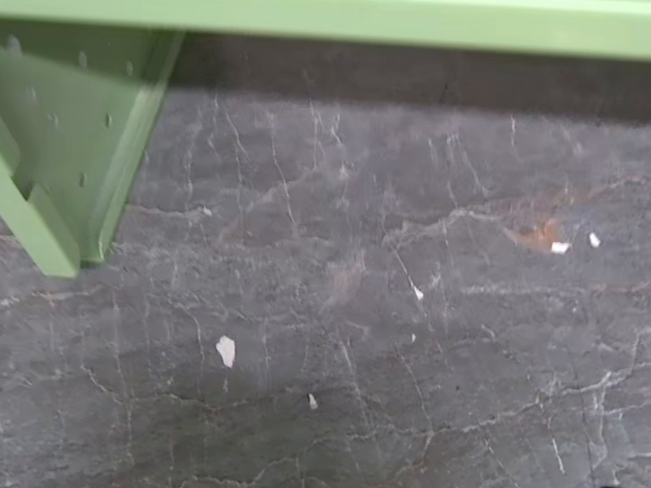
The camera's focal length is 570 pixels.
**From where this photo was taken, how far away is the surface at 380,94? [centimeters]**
26.8 centimeters

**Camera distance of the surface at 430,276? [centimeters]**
21.7 centimeters

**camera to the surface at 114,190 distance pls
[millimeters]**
227 millimeters

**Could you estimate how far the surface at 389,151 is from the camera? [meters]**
0.249 meters

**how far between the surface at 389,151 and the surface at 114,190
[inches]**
4.6 inches

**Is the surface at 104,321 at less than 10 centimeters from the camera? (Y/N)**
N

